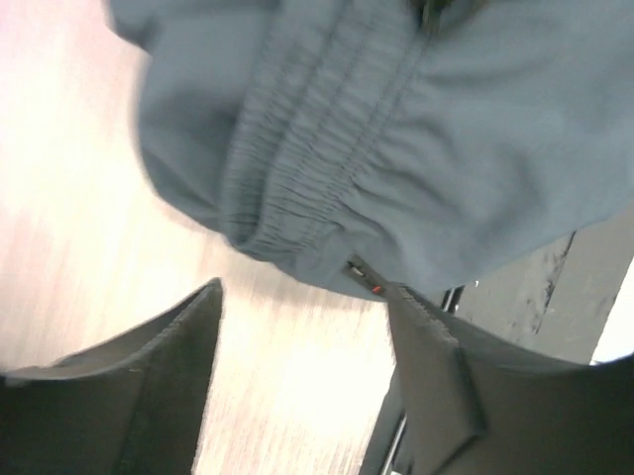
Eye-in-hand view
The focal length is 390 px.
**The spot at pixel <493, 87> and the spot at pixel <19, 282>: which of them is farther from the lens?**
The spot at pixel <19, 282> lies farther out.

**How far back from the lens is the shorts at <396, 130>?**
Roughly 16.9 centimetres.

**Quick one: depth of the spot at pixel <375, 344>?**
The camera is 29.1 centimetres from the spot at pixel <375, 344>.

